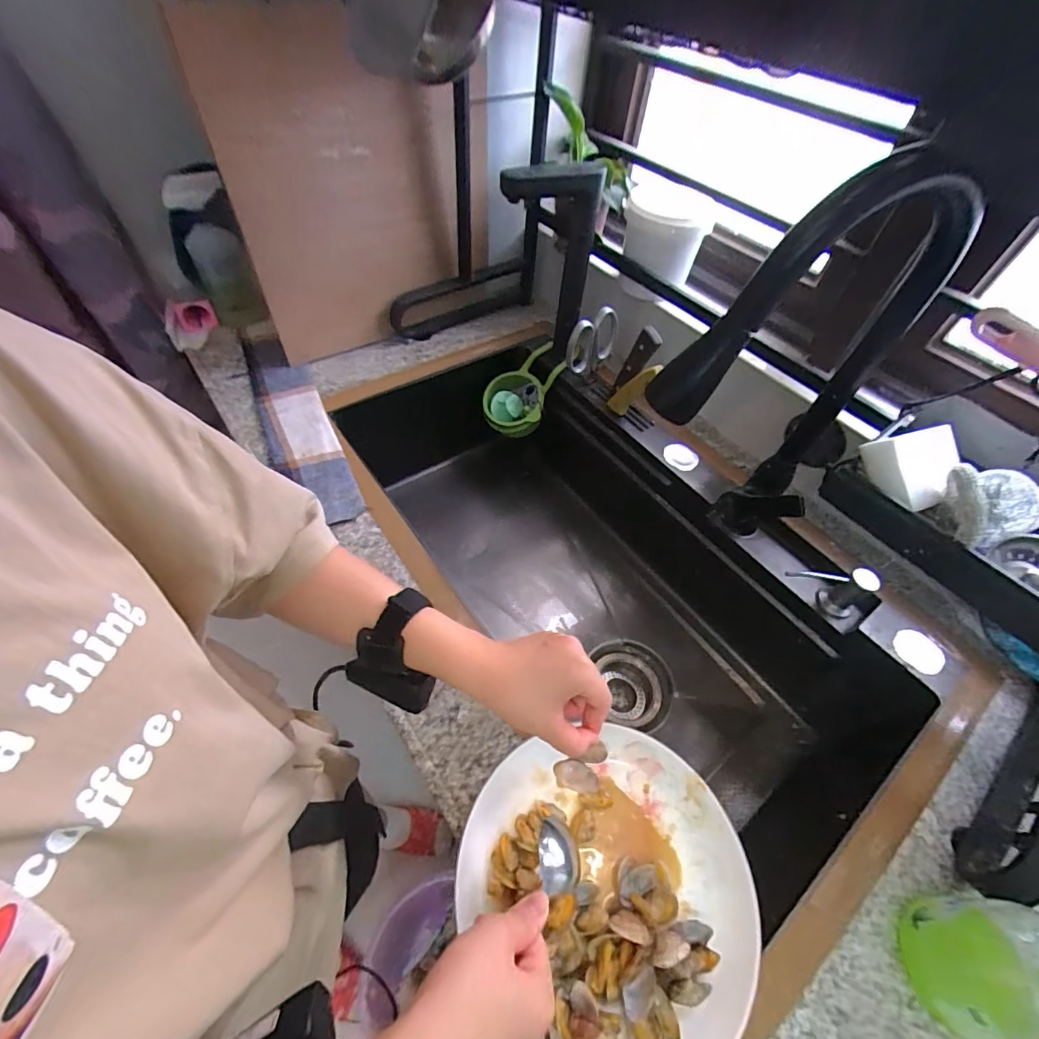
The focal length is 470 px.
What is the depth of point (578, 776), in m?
0.356
